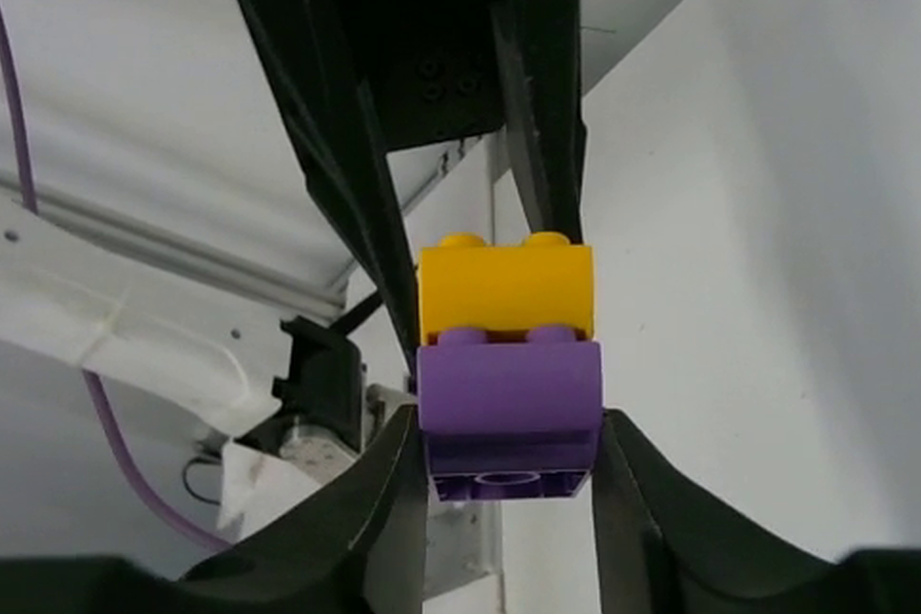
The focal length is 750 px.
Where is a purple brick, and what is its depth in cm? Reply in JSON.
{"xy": [510, 411], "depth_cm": 12.9}
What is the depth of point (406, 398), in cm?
54.0
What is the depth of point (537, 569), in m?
0.453
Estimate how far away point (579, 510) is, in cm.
44.1
